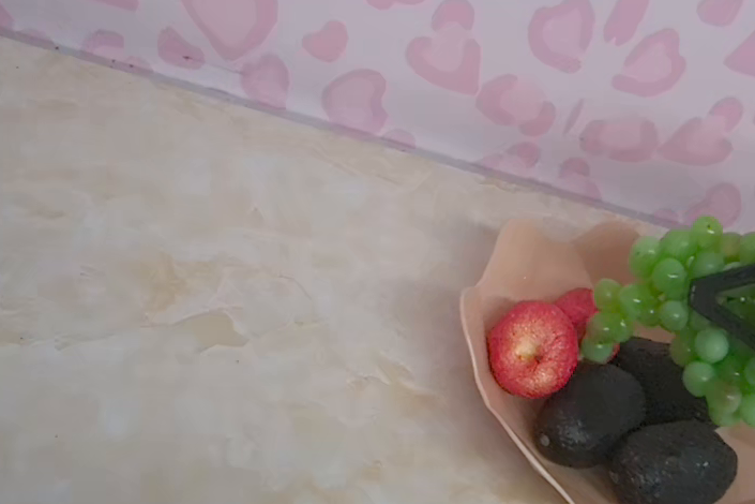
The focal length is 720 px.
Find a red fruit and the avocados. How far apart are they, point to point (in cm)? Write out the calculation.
Red fruit: at (532, 347), depth ≈ 43.5 cm
Avocados: at (675, 468), depth ≈ 41.7 cm
Gap in the image plane ≈ 10.3 cm
Depth gap = 43.5 - 41.7 = 1.8 cm
Distance = sqrt(gap in the image plane^2 + depth gap^2) = sqrt(10.3^2 + 1.8^2) = 10.5 cm
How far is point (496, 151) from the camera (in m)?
0.674
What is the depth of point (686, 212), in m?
0.743
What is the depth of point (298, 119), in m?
0.601
